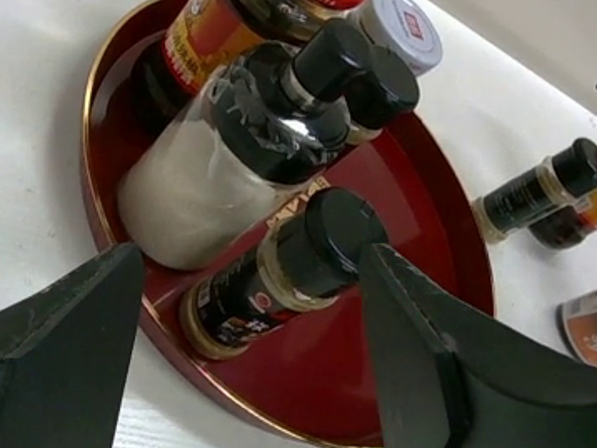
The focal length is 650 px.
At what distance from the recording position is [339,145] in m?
0.264

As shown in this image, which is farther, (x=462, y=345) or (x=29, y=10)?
(x=29, y=10)

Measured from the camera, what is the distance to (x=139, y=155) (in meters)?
0.337

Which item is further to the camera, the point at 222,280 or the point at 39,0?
the point at 39,0

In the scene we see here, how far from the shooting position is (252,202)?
0.270 meters

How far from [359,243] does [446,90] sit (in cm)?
40.5

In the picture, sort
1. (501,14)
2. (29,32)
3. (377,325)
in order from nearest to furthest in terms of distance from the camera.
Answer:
(377,325), (29,32), (501,14)

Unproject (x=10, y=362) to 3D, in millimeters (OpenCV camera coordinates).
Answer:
(-36, 17, 81)

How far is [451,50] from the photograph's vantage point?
0.663 metres

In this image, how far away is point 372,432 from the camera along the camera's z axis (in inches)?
13.90

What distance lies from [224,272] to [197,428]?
72 millimetres

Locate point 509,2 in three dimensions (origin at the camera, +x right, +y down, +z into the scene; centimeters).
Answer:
(24.4, -25.7, 74.7)

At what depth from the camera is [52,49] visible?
1.110ft

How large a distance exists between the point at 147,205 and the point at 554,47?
677 millimetres

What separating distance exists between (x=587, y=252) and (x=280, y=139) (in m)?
0.495

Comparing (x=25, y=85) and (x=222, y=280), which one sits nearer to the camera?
(x=222, y=280)

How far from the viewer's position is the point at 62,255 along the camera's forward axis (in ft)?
0.951

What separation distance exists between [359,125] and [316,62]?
4.4cm

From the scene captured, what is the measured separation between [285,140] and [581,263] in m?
0.469

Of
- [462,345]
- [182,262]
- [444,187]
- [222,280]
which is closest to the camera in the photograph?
[462,345]

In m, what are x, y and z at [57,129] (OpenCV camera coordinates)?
(-0.121, -0.048, 0.318)

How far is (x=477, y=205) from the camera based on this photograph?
1.754 feet

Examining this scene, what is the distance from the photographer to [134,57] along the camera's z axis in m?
0.358
